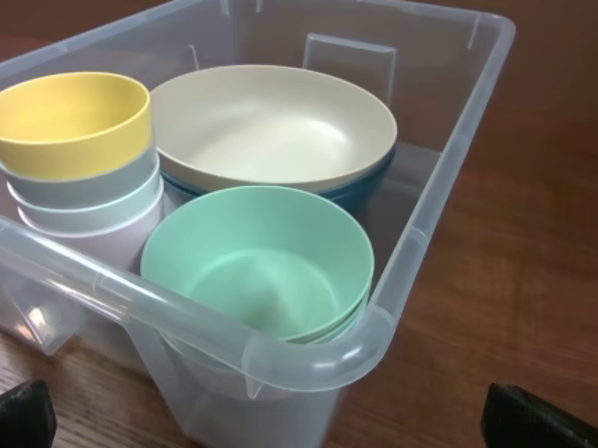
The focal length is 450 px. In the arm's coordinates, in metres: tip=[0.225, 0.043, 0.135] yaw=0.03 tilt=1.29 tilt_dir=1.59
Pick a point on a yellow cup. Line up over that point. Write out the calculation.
Yellow cup: pixel (64, 122)
Spot straight below the gripper: below the picture
Offset right in the picture ≈ -0.115 m
Offset up in the picture ≈ 0.170 m
Picture right, in the arm's axes = (cos(yaw), sin(yaw)) = (cos(0.03), sin(0.03)) = (1.000, 0.030)
Picture up, in the arm's axes = (-sin(yaw), cos(yaw)) = (-0.030, 1.000)
Move = offset right × picture right + offset up × picture up = -0.115 × (1.000, 0.030) + 0.170 × (-0.030, 1.000) = (-0.120, 0.167) m
New position = tip + move = (0.225, 0.043) + (-0.120, 0.167) = (0.105, 0.210) m
Length of the move = √((-0.120)² + 0.167²) = 0.206 m
Already lined up (within 0.02 m)? 0.206 ≥ 0.02, so no
